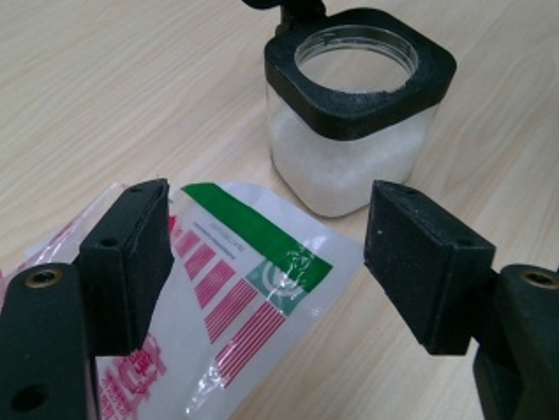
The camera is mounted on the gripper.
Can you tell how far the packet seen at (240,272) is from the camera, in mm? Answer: 136 millimeters.
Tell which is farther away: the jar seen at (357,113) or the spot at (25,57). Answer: The spot at (25,57).
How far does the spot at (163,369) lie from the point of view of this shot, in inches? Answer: 5.0 inches.
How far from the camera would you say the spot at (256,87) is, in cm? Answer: 30.5 centimeters.
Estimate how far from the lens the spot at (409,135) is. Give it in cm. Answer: 19.9 centimeters.
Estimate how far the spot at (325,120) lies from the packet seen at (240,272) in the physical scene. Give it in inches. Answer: 3.0 inches.
